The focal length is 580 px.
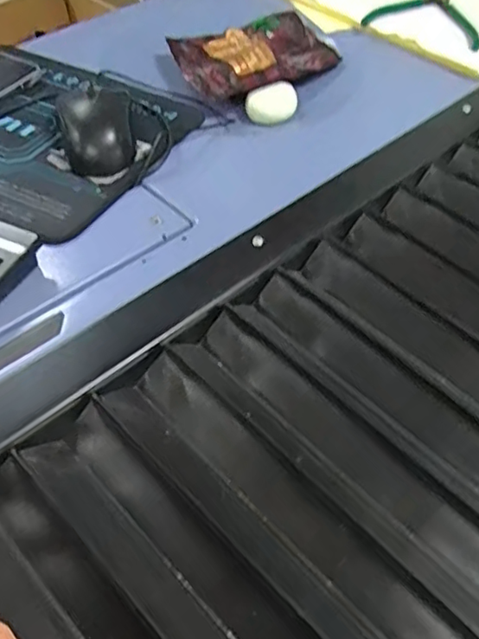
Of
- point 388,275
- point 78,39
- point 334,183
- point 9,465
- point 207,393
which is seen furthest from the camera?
point 78,39

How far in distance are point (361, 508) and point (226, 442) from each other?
0.080 metres

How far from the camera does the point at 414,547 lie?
294 mm

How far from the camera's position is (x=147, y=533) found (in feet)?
0.966

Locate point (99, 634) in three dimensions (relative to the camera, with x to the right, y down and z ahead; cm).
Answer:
(-6.4, 14.3, 26.7)

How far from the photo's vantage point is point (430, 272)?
0.415m

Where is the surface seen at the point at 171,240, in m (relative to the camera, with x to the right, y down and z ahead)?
(-0.048, -0.056, 0.414)

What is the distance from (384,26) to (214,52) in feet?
0.623

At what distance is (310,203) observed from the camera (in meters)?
0.443

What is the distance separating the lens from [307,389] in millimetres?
348

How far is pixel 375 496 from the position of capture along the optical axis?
1.018ft

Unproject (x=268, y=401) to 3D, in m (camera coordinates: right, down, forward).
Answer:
(0.017, 0.047, 0.338)

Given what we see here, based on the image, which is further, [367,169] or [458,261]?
[367,169]

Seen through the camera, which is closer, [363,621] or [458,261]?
[363,621]

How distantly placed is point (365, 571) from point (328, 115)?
412 mm

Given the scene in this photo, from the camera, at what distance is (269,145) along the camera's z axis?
0.515m

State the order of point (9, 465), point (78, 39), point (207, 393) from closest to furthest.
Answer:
point (9, 465) → point (207, 393) → point (78, 39)

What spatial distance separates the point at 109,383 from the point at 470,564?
0.705 feet

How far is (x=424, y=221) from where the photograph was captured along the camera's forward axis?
0.442m

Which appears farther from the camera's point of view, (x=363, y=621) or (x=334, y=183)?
(x=334, y=183)

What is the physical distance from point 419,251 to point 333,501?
20.5 centimetres

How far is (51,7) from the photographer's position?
1203mm

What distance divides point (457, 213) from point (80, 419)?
1.043 feet
